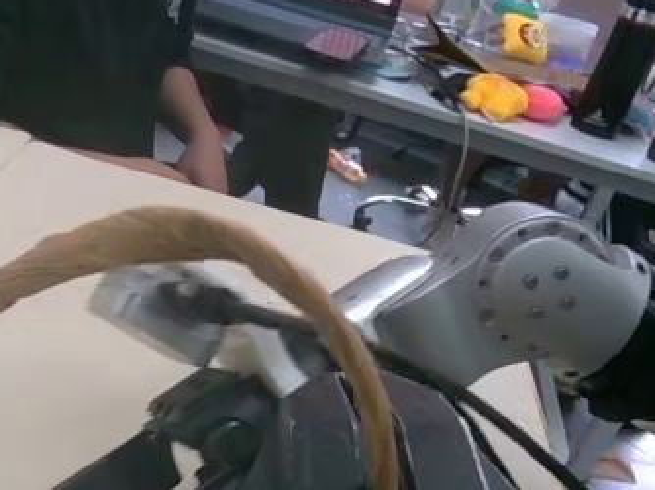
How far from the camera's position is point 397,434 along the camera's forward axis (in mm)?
71

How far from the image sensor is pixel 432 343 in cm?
26.0

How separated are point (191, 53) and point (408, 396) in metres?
1.05

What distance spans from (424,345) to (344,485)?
0.20 meters

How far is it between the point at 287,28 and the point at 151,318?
0.96m

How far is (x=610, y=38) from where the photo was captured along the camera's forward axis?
3.755 feet

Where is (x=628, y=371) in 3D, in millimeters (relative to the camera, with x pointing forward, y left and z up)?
(289, -111, -47)

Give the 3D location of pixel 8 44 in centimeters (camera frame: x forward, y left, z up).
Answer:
(86.6, 35.8, 22.5)

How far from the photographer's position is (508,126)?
3.584 feet

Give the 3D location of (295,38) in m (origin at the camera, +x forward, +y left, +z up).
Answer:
(1.092, 0.047, 0.280)

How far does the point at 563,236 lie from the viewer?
0.888 feet

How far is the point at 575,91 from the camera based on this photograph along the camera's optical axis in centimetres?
118.0

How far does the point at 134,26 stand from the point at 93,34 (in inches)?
2.25

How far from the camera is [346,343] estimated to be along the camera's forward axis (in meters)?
0.07

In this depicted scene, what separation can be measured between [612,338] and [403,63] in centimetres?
93.5

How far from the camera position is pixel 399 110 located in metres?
1.07

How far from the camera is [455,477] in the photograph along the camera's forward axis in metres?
0.07
